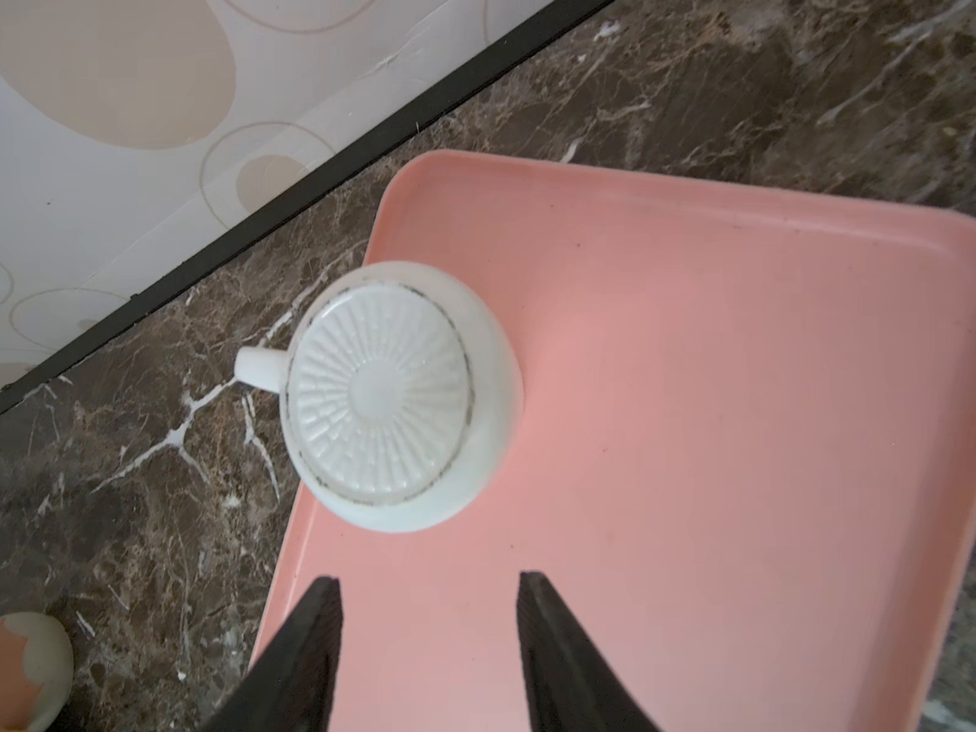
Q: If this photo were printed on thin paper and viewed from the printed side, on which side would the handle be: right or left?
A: left
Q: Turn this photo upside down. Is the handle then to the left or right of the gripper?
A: right
